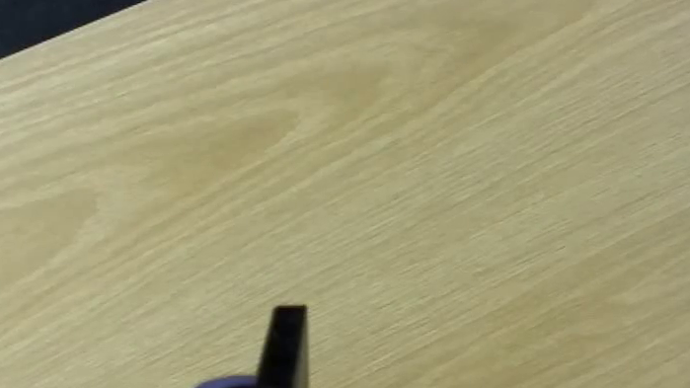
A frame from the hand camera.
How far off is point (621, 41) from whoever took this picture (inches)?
19.2
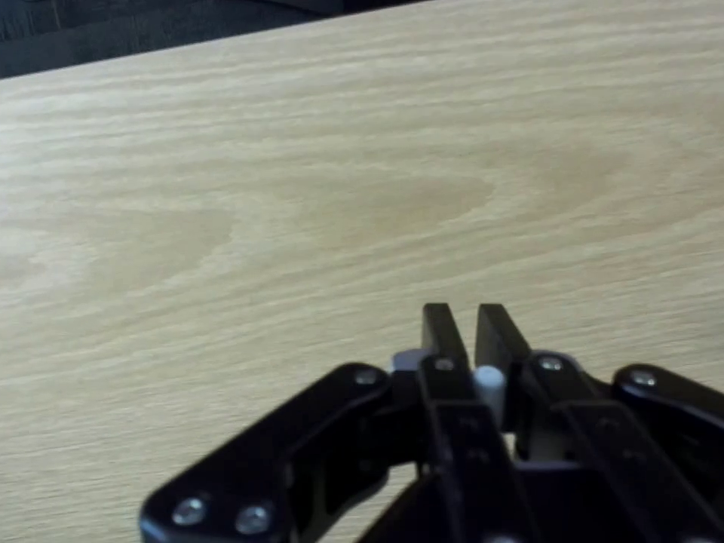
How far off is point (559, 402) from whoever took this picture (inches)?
4.3
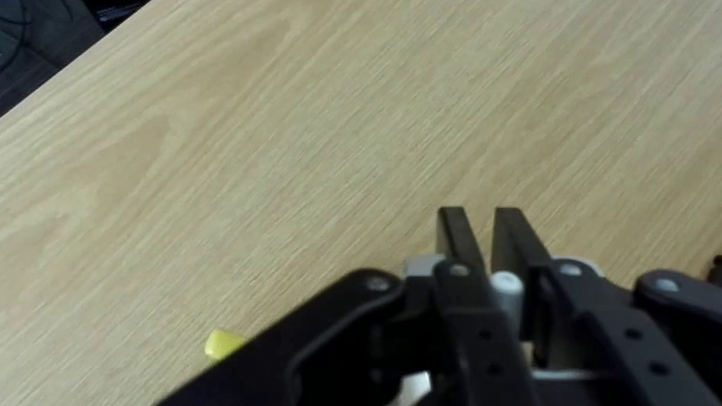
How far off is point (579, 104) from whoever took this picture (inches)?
18.3
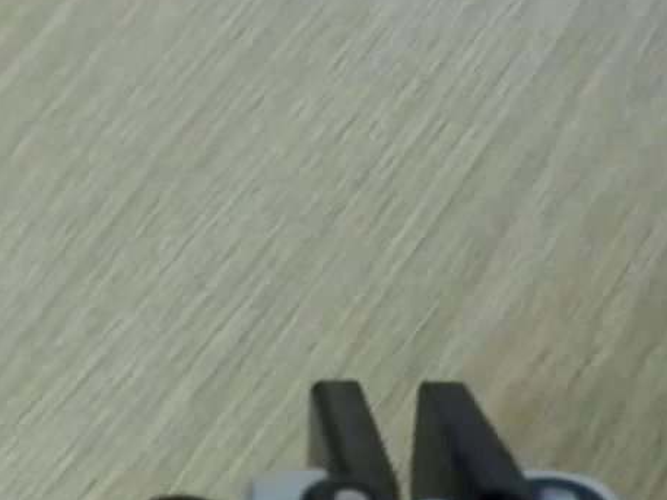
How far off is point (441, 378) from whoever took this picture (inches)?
11.6
